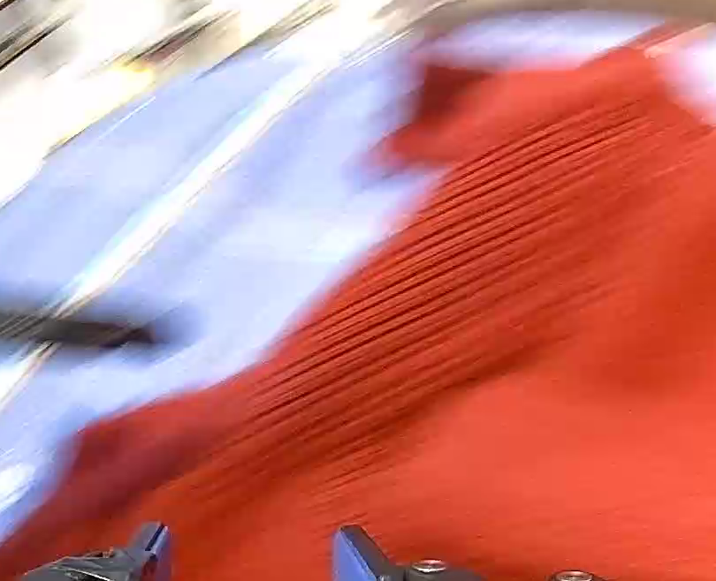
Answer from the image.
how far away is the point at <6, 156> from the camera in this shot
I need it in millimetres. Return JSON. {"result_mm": 2390}
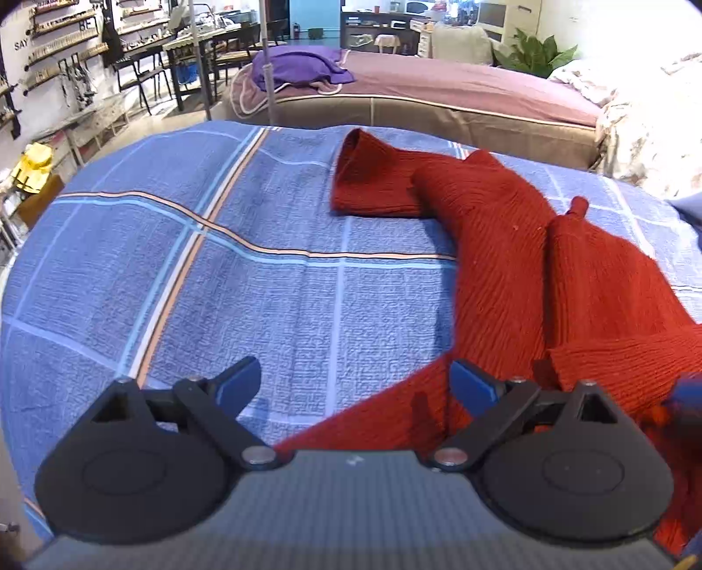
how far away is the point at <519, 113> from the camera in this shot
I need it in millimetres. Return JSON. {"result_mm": 767}
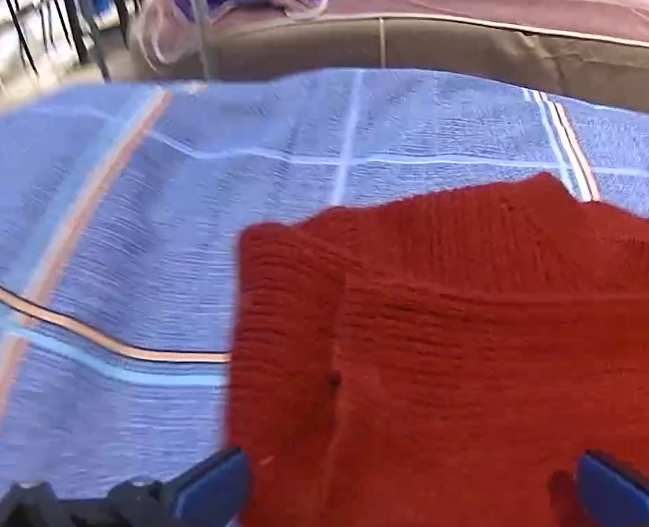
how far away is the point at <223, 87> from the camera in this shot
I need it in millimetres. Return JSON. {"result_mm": 383}
